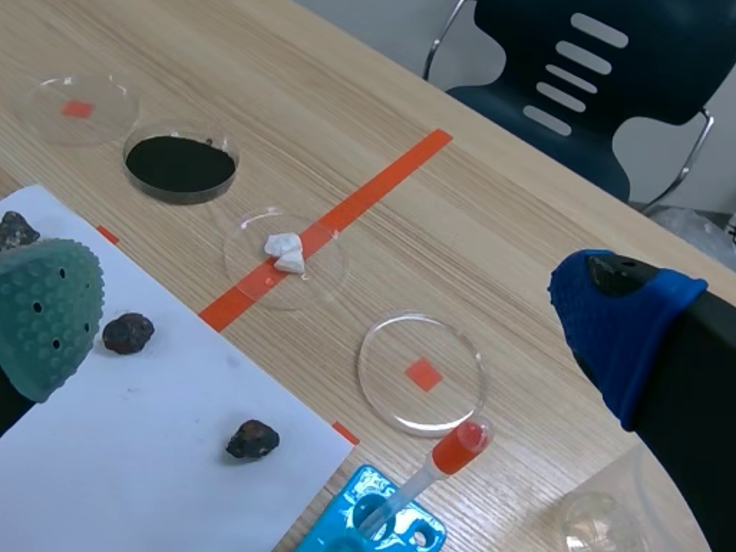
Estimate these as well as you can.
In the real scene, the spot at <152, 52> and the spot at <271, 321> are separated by 32.2 cm, point to point.
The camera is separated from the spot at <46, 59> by 49.2 cm.
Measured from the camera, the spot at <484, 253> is 47.5 cm away.
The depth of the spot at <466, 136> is 57.3 cm.
